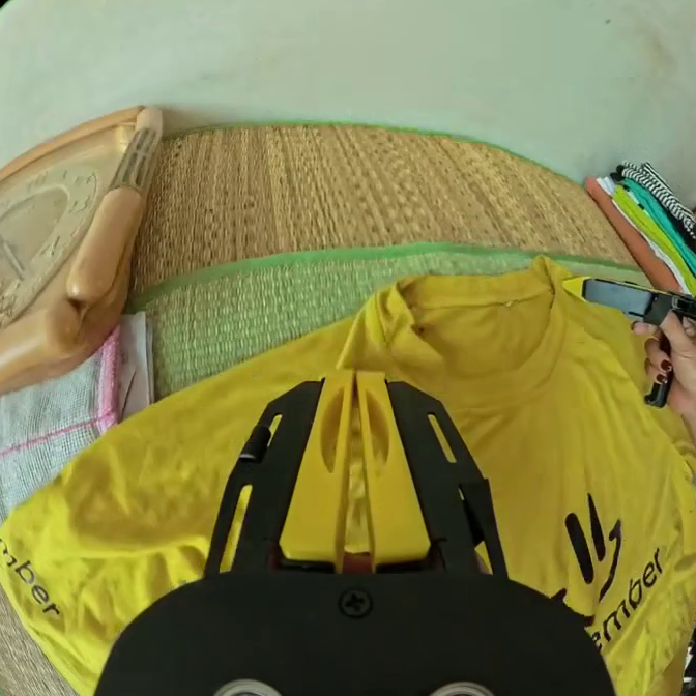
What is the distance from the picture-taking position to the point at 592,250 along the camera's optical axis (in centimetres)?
41.8

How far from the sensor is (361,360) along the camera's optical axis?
0.213m

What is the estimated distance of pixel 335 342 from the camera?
0.218m

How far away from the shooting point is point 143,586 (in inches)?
4.71

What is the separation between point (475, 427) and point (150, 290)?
29.5cm

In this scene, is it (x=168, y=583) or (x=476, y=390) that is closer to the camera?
(x=168, y=583)

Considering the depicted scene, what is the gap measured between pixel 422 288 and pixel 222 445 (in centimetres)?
20.2

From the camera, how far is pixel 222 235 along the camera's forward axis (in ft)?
0.844

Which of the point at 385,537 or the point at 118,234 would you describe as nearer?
the point at 385,537

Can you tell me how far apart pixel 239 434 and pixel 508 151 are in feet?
2.315

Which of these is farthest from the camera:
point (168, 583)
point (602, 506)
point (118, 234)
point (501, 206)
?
point (501, 206)

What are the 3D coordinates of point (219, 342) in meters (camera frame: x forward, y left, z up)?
(0.210, 0.098, 0.006)

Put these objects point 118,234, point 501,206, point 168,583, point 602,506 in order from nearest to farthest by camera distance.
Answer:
point 168,583
point 118,234
point 602,506
point 501,206

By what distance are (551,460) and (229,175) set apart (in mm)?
454

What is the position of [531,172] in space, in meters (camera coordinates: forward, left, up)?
(0.481, -0.376, 0.379)

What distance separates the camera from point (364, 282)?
0.259 meters

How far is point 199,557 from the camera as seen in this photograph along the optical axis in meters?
0.137

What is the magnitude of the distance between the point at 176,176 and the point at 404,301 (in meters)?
0.311

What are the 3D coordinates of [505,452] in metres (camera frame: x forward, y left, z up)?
(0.208, -0.130, -0.083)

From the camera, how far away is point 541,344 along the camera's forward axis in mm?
266

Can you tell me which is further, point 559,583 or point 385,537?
point 559,583

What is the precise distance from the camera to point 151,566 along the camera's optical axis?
12.7 cm

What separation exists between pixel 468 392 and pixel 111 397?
265 millimetres
